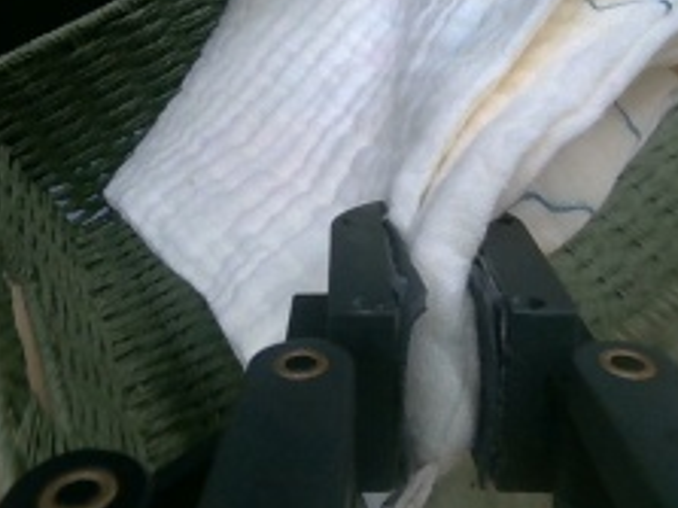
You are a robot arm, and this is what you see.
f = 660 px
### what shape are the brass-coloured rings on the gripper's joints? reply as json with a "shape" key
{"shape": "round"}

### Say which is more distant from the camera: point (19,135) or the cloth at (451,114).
Point (19,135).

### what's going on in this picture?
a black robot gripper is pinching a piece of fabric over a woven basket.

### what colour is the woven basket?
dark green

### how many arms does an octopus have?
eight arms

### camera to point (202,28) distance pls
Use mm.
Around 333 millimeters.

